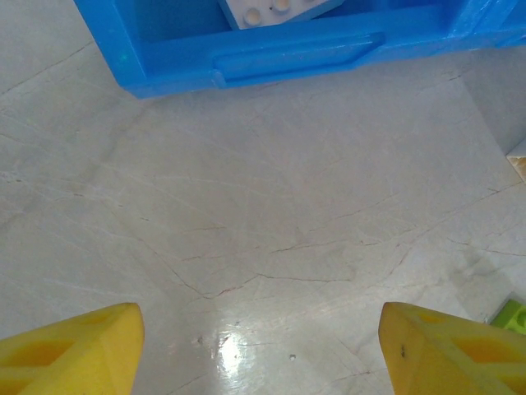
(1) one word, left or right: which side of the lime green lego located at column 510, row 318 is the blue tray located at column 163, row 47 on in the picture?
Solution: left
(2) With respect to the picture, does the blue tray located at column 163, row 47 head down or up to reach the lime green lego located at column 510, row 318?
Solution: down
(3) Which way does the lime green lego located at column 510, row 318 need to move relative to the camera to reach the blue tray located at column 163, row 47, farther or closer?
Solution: closer
